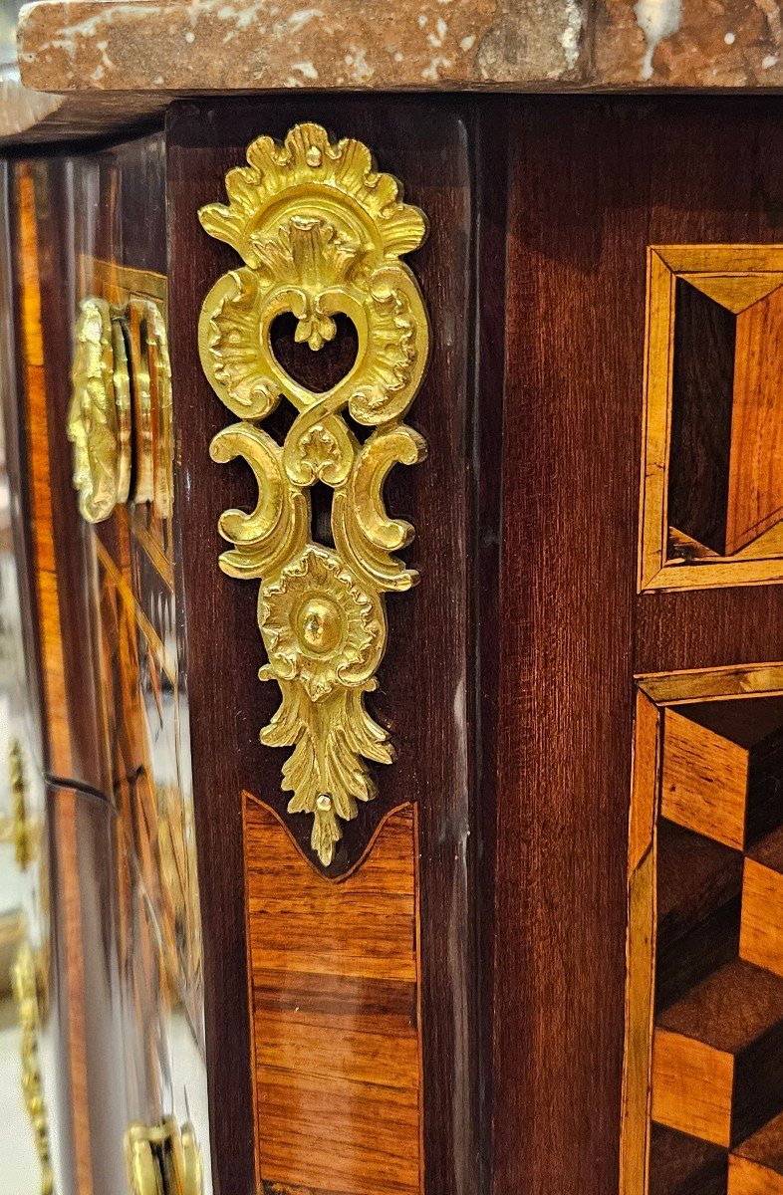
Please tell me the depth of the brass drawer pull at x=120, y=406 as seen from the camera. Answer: Approximately 70.5 centimeters
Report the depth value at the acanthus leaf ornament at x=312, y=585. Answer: Approximately 64.2 centimeters
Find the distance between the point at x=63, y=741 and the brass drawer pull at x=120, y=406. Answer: Approximately 27.8 centimeters
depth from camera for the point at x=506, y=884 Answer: Approximately 65.8 centimeters
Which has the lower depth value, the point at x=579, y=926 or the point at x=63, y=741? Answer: The point at x=579, y=926
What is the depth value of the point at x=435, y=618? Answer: Approximately 64.2 centimeters
